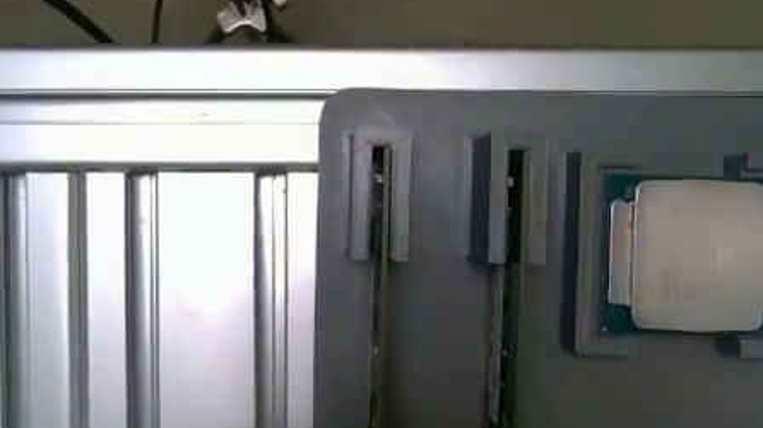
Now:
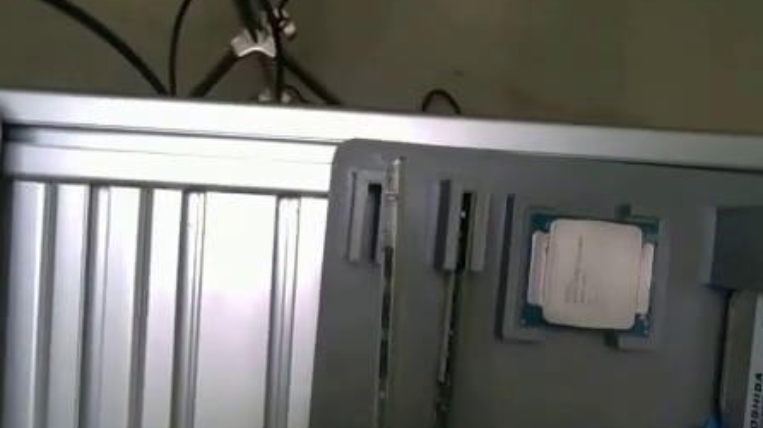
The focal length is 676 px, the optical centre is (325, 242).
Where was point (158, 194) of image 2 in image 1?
[92, 179]
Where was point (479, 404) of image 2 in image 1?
out of view
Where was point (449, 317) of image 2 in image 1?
[498, 327]
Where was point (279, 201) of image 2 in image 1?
[259, 180]
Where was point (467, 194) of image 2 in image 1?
[516, 153]
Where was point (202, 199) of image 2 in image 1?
[154, 183]
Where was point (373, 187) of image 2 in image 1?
[379, 152]
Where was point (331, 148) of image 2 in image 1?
[318, 102]
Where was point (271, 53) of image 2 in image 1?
[261, 27]
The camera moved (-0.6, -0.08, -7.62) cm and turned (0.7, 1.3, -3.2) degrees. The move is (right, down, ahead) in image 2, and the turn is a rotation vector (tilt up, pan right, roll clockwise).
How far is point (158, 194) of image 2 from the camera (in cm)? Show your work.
Same point in image 1: (92, 179)
Lens distortion: small
Corrected for the turn = (92, 179) rotated by (-0.7, -1.3, 3.2) degrees = (79, 173)
Disparity in x = 79 - 158 = -79 px
Pixels from centre = 79 - 325 = -246 px
Depth = (focal length · move right - pixels from centre · move ahead) / disparity = (676 · (-0.6) - (-246) · (-7.62)) / (-79) = (-405.6 - 1874.52) / (-79) = -2280.12 / (-79) = 28.9 cm
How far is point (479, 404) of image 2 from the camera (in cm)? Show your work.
Same point in image 1: out of view, so can't triangulate
Depth by eye ≈ 27.4 cm
